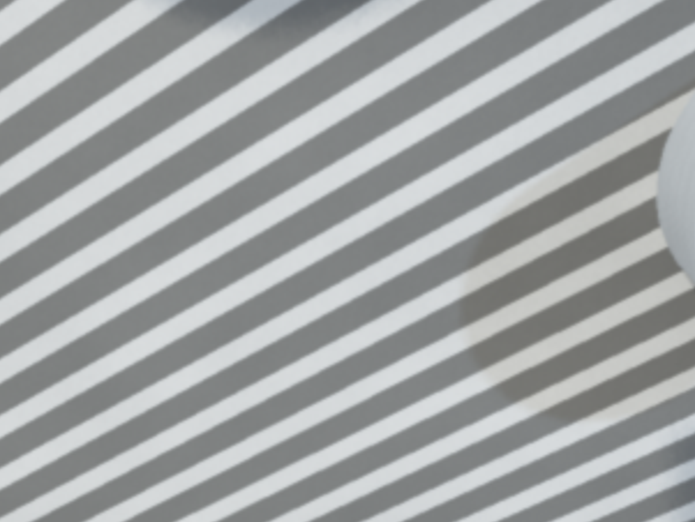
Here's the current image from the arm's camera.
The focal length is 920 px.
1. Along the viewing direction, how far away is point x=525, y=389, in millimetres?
roughly 174 millimetres
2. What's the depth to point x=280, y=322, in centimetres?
roughly 16.8 centimetres
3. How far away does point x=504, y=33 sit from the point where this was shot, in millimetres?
roughly 151 millimetres
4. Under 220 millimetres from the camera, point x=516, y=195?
yes
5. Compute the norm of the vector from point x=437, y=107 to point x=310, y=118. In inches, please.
roughly 0.8 inches
